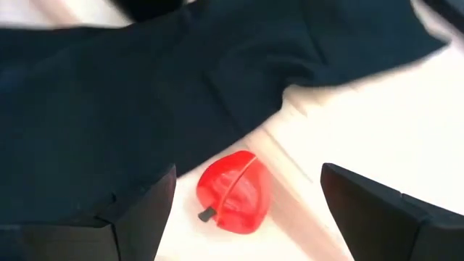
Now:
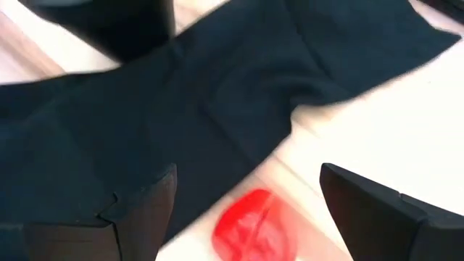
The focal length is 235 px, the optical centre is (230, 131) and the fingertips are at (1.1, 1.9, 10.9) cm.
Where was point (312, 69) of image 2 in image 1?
[309, 53]
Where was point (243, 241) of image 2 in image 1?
[224, 190]
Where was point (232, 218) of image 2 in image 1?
[217, 172]
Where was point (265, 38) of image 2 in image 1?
[271, 19]
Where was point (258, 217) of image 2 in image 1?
[239, 173]
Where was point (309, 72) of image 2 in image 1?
[305, 56]
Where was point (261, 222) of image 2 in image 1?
[240, 177]
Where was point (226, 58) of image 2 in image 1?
[232, 32]
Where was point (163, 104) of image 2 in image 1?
[168, 67]
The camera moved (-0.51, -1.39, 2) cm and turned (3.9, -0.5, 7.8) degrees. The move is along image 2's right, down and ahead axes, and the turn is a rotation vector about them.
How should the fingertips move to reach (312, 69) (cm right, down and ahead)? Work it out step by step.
Match in image 1: (309, 53)
Lens distortion: small
Without the rotation = (309, 53) rotated by (-3.9, 0.5, -7.8) degrees = (300, 60)
Parallax in x = 300 - 312 = -12 px
Pixels from centre = 300 - 230 = 70 px
Depth = (focal length * move right - pixels from centre * move ahead) / parallax = (235 * (-0.51) - 70 * 2) / (-12) = (-119.85 - 140) / (-12) = -259.85 / (-12) = 21.7 cm
Right of the camera = (x - centre x) * depth / focal length = (312 - 230) * 21.7 / 235 = 7.6 cm
Down from the camera = (y - centre y) * depth / focal length = (69 - 131) * 21.7 / 235 = -5.7 cm
From the fingertips = (right, down, depth) - fingertips = (7.6, -5.7, 21.7) - (1.1, 1.9, 10.9) = (6.5, -7.6, 10.8) cm
Between the fingers? no
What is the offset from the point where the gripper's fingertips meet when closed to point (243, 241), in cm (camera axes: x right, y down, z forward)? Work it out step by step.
Match in image 1: (224, 190)
Lens distortion: small
Without the rotation = (224, 190) rotated by (-3.9, 0.5, -7.8) degrees = (235, 207)
Parallax in y = 207 - 241 = -34 px
Pixels from centre = 207 - 131 = 76 px
Depth = (focal length * move down - pixels from centre * move ahead) / parallax = (235 * (-1.39) - 76 * 2) / (-34) = (-326.65 - 152) / (-34) = -478.65 / (-34) = 14.1 cm
Right of the camera = (x - centre x) * depth / focal length = (243 - 230) * 14.1 / 235 = 0.8 cm
Down from the camera = (y - centre y) * depth / focal length = (241 - 131) * 14.1 / 235 = 6.6 cm
From the fingertips = (right, down, depth) - fingertips = (0.8, 6.6, 14.1) - (1.1, 1.9, 10.9) = (-0.3, 4.7, 3.2) cm
Between the fingers? no
